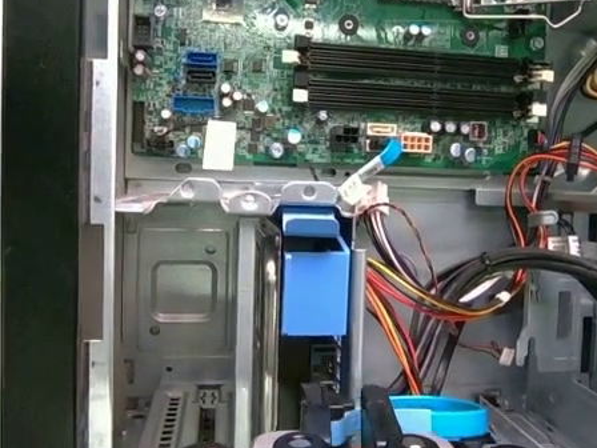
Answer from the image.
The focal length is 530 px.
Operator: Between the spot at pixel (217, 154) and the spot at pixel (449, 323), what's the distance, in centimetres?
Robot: 18.7
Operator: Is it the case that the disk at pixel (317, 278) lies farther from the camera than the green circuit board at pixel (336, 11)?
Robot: No
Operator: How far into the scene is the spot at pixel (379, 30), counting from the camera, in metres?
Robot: 0.300
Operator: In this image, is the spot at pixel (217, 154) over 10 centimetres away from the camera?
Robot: Yes
